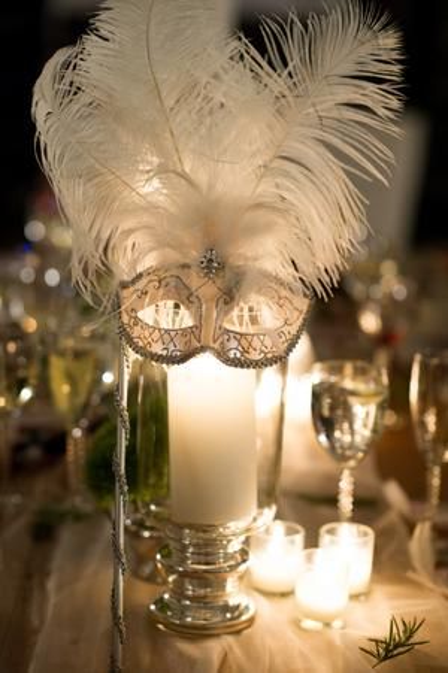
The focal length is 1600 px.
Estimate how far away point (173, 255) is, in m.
1.383
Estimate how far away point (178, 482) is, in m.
1.431
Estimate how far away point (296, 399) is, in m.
2.075
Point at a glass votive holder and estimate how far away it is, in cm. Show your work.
Pixel: (321, 588)
Endpoints: (320, 628), (321, 548)
Apparent span = √((321 − 320)² + (628 − 548)²) = 80 px
Actual span ≈ 7.2 cm
Depth = focal length × actual span / apparent span = 1600 × 7.2 / 80 = 144.0 cm
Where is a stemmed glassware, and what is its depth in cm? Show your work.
Pixel: (348, 417)
Endpoints: (345, 520), (350, 360)
Apparent span = √((350 − 345)² + (520 − 360)²) = 160 px
Actual span ≈ 16.0 cm
Depth = focal length × actual span / apparent span = 1600 × 16.0 / 160 = 160.0 cm
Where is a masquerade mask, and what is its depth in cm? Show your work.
Pixel: (211, 314)
Endpoints: (120, 309), (303, 320)
Apparent span = √((303 − 120)² + (320 − 309)²) = 183 px
Actual span ≈ 15.7 cm
Depth = focal length × actual span / apparent span = 1600 × 15.7 / 183 = 137.3 cm
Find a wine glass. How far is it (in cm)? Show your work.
Pixel: (73, 400)
Endpoints: (72, 335), (75, 503)
Apparent span = √((75 − 72)² + (503 − 335)²) = 168 px
Actual span ≈ 18.9 cm
Depth = focal length × actual span / apparent span = 1600 × 18.9 / 168 = 180.0 cm
